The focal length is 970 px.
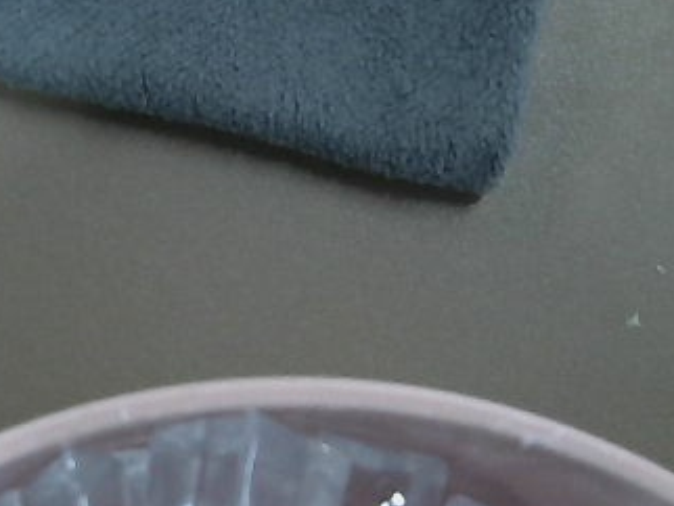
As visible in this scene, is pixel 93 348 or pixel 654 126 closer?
pixel 93 348

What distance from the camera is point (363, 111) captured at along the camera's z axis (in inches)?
8.34

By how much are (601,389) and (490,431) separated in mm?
112

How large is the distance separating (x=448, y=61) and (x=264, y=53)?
0.040 metres

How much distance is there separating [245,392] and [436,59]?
10.4 cm

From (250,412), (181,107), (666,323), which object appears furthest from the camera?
(666,323)

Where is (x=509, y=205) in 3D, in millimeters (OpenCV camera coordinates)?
(39, -11, 228)

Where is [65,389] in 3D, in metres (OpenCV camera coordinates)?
(-0.060, 0.031, 0.211)

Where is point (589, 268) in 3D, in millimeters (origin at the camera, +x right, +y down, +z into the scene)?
(58, 4, 229)

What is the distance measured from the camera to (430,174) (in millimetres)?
216

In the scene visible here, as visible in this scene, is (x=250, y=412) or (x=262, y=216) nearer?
(x=250, y=412)

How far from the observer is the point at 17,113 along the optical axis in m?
0.214

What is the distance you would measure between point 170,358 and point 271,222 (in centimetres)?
3.8

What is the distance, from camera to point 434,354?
0.223 meters

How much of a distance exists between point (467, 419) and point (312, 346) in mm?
97

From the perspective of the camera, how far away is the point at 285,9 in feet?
0.698

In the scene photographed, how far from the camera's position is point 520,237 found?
0.746ft

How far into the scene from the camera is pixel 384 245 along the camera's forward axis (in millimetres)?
223

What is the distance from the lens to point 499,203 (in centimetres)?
22.7

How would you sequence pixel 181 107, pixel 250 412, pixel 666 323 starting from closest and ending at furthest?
pixel 250 412, pixel 181 107, pixel 666 323

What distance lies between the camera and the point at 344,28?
0.214m

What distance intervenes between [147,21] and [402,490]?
0.375ft

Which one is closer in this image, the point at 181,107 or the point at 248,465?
the point at 248,465
